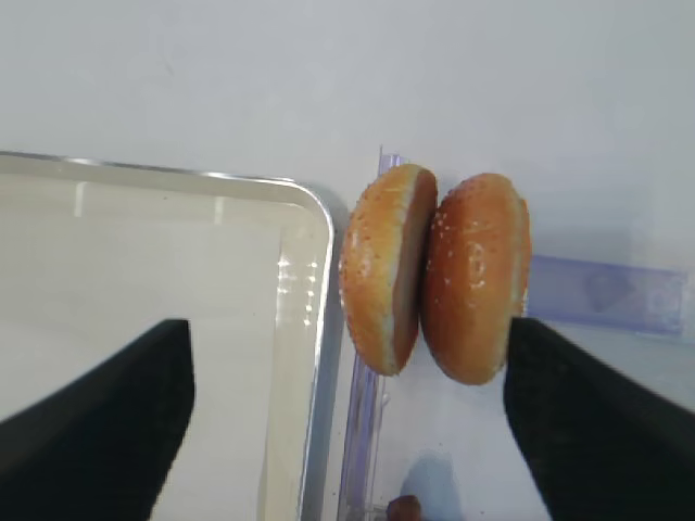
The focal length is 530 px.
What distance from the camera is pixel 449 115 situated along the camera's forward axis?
0.298m

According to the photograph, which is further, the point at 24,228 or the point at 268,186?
the point at 24,228

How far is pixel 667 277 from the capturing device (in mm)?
277

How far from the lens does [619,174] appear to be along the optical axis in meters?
0.282

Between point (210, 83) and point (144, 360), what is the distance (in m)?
0.254

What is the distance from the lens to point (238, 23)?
0.316 metres

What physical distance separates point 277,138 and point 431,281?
14.2 centimetres

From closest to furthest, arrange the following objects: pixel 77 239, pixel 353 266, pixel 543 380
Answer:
pixel 543 380, pixel 353 266, pixel 77 239

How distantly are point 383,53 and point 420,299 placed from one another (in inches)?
5.90

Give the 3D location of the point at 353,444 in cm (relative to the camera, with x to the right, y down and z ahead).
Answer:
(0.2, 11.2, 29.7)

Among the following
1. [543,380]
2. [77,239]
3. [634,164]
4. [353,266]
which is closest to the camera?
[543,380]

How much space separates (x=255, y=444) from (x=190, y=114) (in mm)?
197

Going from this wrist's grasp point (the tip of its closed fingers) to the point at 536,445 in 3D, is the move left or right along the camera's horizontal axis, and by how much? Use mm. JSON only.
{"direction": "right", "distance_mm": 37}

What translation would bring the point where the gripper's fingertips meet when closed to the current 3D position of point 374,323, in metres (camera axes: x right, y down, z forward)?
(0.009, 0.005, 0.074)

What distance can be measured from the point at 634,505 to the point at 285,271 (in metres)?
0.246

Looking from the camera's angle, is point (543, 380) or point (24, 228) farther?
point (24, 228)

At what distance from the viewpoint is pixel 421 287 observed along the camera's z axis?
0.238 metres

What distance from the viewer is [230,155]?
31.6cm

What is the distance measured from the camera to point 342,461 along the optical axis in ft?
0.977

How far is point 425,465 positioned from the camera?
29.1 centimetres

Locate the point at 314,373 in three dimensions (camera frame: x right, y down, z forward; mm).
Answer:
(-20, 73, 299)

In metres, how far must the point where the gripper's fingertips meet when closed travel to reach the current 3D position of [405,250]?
0.084

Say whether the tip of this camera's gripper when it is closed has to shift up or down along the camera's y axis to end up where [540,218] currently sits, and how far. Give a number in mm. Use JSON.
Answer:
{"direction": "up", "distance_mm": 39}

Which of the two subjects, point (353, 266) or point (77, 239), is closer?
point (353, 266)

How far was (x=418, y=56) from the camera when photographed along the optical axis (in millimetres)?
302

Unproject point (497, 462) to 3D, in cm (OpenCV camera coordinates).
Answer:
(7.9, 11.7, 28.5)

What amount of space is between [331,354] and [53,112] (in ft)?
0.739
